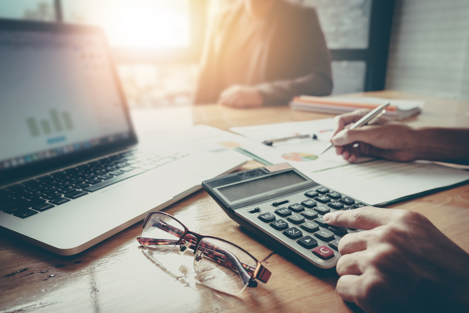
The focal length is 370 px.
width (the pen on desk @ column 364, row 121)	0.5 inches
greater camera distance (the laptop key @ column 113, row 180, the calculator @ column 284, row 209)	The laptop key
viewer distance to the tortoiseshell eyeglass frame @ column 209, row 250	12.8 inches
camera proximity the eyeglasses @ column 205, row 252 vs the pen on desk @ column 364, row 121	The eyeglasses
